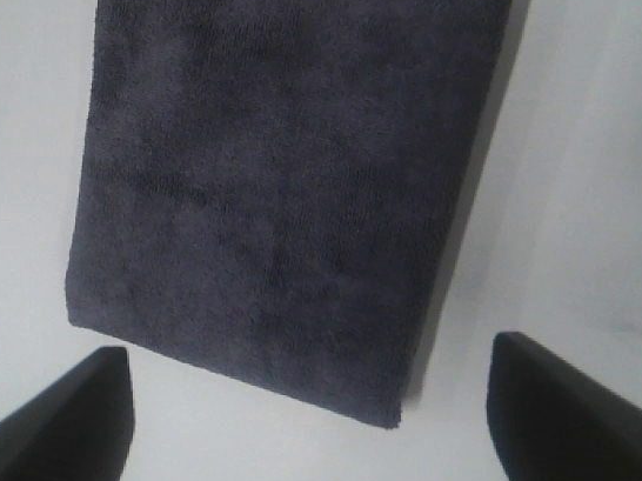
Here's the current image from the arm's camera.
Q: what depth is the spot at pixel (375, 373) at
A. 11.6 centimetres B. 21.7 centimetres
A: B
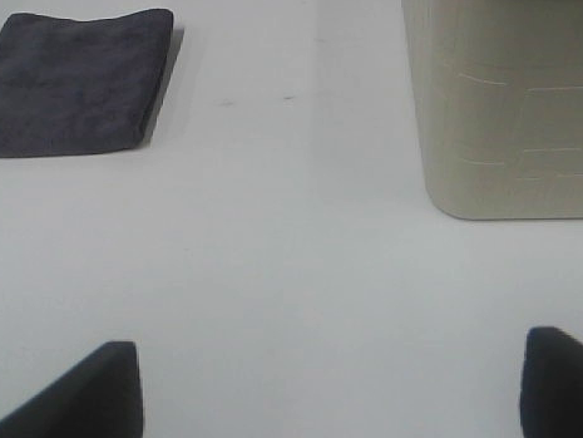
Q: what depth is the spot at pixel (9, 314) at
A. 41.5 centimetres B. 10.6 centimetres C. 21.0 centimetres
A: A
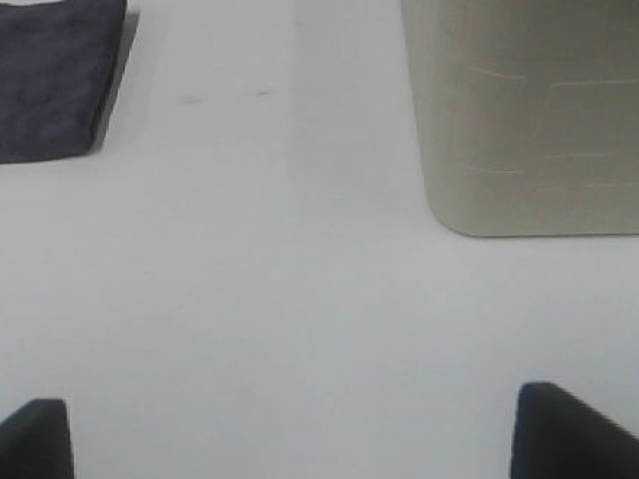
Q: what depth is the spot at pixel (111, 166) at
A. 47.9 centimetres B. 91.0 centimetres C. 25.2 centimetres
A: A
